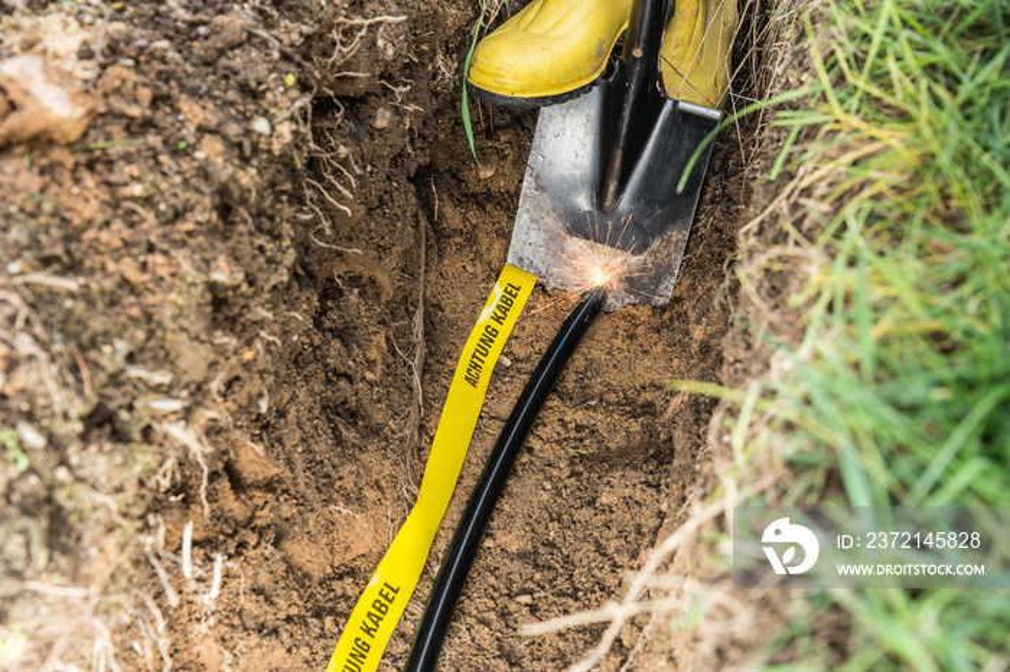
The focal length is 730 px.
**Question:** Does the surface at (234,28) lie farther from the camera than the surface at (501,339)? Answer yes or no.
**Answer:** no

**Question:** how far is it the surface at (1007,31) to the boot sole at (530,100)
Round it.
**Answer:** 16 in

**Question:** Which object, the surface at (435,405) or the surface at (1007,31), has more distance to the camera?
**Answer:** the surface at (435,405)

**Question:** Along the viewing direction, how far away is the shovel blade? Round it.
**Answer:** 31 in

**Question:** Find the depth of the boot sole at (530,100). Round it.
**Answer:** 29 in

